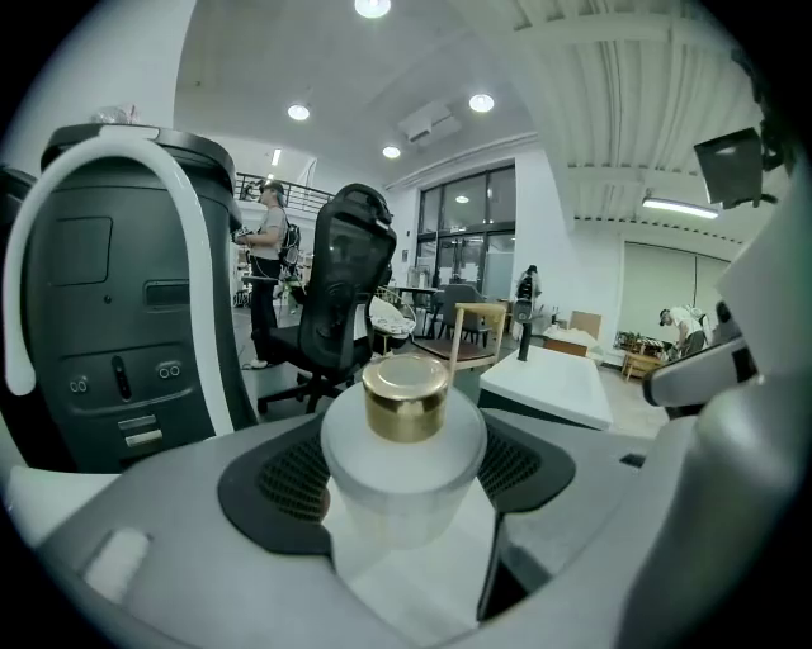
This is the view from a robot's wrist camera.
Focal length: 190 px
To pick up the gold cap, how wide is it across?
Options: 0.046m | 0.024m

0.024m

